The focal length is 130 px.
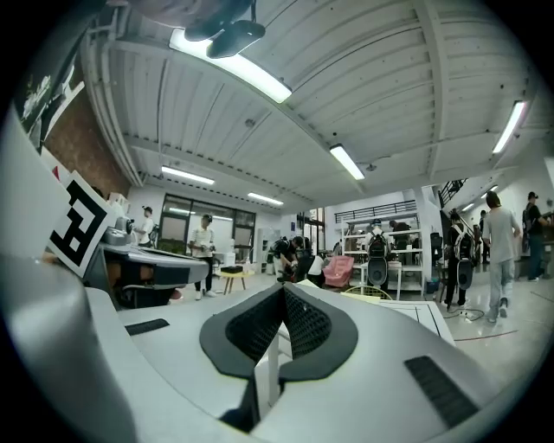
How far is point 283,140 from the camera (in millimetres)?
1977

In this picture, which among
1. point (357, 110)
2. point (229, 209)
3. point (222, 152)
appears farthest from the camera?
point (229, 209)

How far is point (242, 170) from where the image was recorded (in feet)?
9.514

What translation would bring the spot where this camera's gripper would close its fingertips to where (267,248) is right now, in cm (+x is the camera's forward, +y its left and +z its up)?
(488.2, 60.7, -107.4)

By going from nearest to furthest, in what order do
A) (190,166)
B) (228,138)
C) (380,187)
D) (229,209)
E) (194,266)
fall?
1. (194,266)
2. (228,138)
3. (190,166)
4. (380,187)
5. (229,209)

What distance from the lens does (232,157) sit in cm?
242.1

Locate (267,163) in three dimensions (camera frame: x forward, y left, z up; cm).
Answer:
(264.7, 35.5, 120.2)

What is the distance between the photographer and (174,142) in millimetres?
1786

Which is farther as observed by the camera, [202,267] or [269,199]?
[269,199]

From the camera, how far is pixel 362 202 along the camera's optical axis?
719.5cm

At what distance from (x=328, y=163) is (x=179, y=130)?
9.350 feet

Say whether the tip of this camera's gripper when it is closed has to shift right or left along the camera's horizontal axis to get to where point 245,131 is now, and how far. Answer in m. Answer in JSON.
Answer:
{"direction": "left", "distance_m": 0.598}

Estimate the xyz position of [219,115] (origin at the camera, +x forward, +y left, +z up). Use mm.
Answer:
(1439, 909, 1481)

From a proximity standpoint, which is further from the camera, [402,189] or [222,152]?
[402,189]

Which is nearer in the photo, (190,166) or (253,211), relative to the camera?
(190,166)

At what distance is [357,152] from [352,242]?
2.400 metres

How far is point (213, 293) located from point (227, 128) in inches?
120.68

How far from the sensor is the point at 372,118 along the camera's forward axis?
1.336 metres

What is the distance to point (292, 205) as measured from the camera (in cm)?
534.6

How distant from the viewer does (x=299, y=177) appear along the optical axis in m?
3.182

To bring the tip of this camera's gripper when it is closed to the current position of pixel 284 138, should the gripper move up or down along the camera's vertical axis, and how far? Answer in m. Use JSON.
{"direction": "up", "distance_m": 1.388}

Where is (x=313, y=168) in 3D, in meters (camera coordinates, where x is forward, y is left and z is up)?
(2.734, -0.667, 1.148)

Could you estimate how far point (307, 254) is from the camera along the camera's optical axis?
2.349m

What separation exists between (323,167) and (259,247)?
11.894 ft

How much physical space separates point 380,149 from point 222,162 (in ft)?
10.347

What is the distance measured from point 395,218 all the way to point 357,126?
93.04 inches

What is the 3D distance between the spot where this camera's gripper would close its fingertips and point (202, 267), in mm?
107
